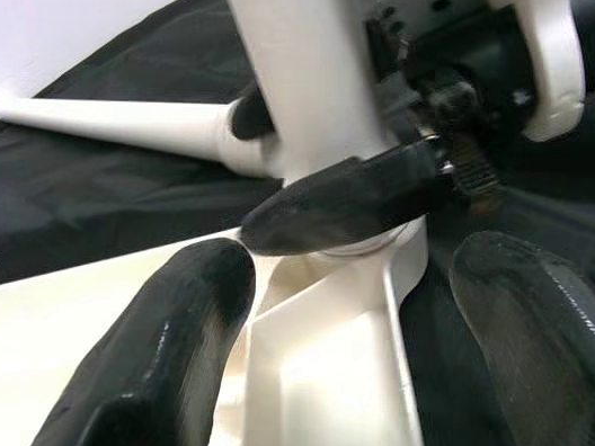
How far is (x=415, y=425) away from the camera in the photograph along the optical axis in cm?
12.8

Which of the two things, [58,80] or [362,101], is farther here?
[58,80]

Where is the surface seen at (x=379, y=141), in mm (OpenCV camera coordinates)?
(30, -30, 165)

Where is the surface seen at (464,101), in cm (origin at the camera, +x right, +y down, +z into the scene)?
(4.9, -3.6, 13.1)

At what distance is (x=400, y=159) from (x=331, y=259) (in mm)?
56

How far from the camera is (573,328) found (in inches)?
2.40

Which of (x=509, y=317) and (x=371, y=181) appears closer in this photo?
(x=509, y=317)

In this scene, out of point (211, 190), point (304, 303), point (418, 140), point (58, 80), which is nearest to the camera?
point (418, 140)

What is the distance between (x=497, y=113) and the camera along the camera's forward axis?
13.4 centimetres

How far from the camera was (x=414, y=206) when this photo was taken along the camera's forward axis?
126mm

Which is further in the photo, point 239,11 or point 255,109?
point 255,109

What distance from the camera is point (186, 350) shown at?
0.063m

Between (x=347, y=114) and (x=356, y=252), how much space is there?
4.9 cm

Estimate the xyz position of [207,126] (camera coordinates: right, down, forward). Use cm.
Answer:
(-5.2, -5.7, 26.6)

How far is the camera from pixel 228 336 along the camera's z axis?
0.277 ft

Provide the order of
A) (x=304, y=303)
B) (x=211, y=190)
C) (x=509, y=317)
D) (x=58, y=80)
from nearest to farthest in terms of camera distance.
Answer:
(x=509, y=317) → (x=304, y=303) → (x=211, y=190) → (x=58, y=80)

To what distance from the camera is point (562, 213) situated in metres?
0.177

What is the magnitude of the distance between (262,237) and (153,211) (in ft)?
0.486

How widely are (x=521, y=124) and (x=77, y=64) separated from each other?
567mm

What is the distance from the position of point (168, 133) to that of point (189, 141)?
0.024 metres

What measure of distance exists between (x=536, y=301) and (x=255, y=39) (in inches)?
4.76

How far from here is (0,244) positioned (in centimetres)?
30.7

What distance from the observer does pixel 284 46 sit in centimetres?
14.6
